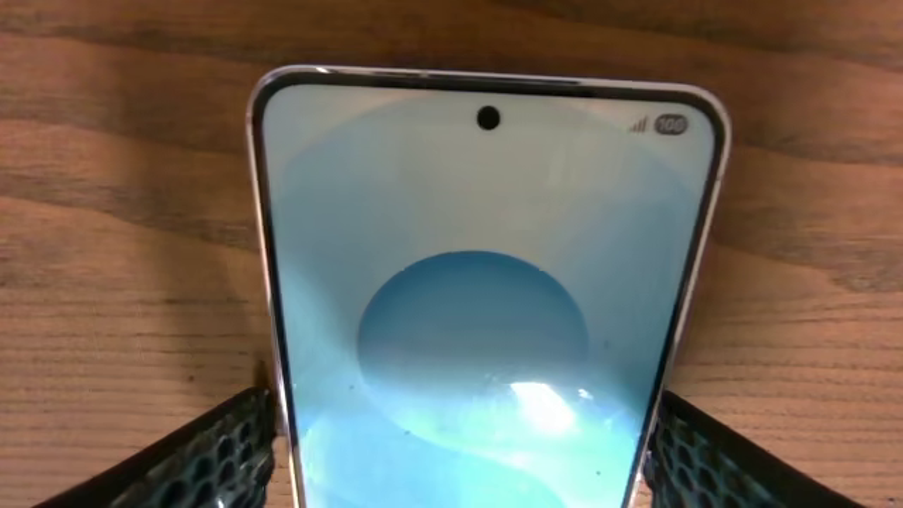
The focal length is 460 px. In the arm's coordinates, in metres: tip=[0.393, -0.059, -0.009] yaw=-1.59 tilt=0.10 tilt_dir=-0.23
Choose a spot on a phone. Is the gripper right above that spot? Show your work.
Phone: pixel (487, 202)
Where the gripper would land: (450, 416)
Error right in the image ≈ 0.005 m
Error up in the image ≈ 0.048 m
Image right, in the arm's axes = (cos(yaw), sin(yaw)) = (cos(-1.59), sin(-1.59)) = (-0.019, -1.000)
Image up, in the arm's axes = (-sin(yaw), cos(yaw)) = (1.000, -0.019)
Move = error right × image right + error up × image up = 0.005 × (-0.019, -1.000) + 0.048 × (1.000, -0.019) = (0.048, -0.006) m
Target = tip + move = (0.393, -0.059) + (0.048, -0.006) = (0.441, -0.065) m
Length of the move = √(0.048² + (-0.006)²) = 0.048 m
Lined up (within 0.02 m)? 0.048 ≥ 0.02, so no
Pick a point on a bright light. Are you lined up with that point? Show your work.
Bright light: pixel (546, 411)
Where the gripper would land: (450, 416)
Error right in the image ≈ 0.017 m
Error up in the image ≈ 0.008 m
Image right, in the arm's axes = (cos(yaw), sin(yaw)) = (cos(-1.59), sin(-1.59)) = (-0.019, -1.000)
Image up, in the arm's axes = (-sin(yaw), cos(yaw)) = (1.000, -0.019)
Move = error right × image right + error up × image up = 0.017 × (-0.019, -1.000) + 0.008 × (1.000, -0.019) = (0.008, -0.017) m
Target = tip + move = (0.393, -0.059) + (0.008, -0.017) = (0.401, -0.076) m
Length of the move = √(0.008² + (-0.017)²) = 0.019 m
Lined up (within 0.02 m)? 0.019 < 0.02, so yes
